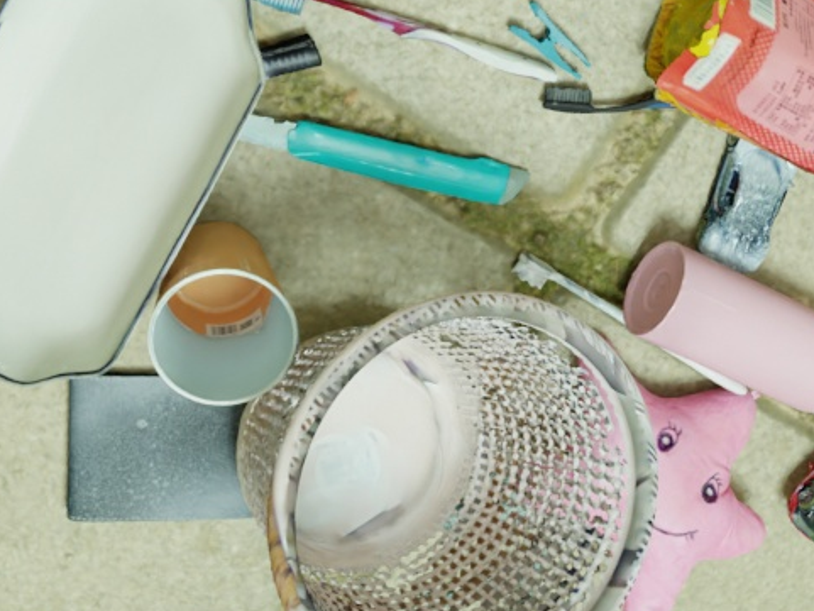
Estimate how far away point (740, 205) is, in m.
0.985
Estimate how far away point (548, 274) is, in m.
1.001
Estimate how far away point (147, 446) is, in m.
0.950
